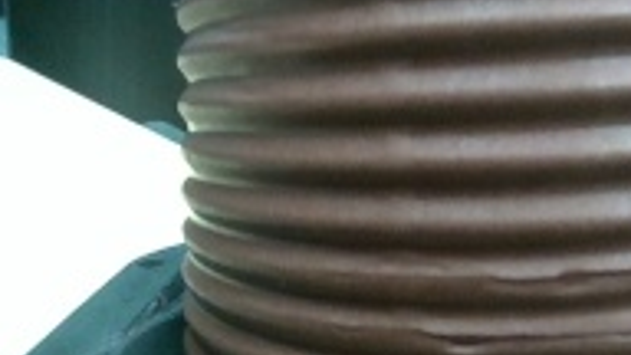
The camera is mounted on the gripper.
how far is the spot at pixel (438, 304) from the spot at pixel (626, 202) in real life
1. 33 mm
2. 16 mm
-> 2.
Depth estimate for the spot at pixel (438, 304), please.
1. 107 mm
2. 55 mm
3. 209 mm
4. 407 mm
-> 2.
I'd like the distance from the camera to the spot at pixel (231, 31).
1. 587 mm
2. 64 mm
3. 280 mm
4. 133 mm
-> 2.
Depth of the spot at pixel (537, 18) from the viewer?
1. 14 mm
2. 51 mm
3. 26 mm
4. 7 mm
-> 2.
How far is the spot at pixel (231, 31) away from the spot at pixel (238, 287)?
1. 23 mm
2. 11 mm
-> 1.
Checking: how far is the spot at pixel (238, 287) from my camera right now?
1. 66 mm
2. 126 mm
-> 1.
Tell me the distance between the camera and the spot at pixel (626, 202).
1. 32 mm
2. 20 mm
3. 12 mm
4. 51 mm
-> 4.
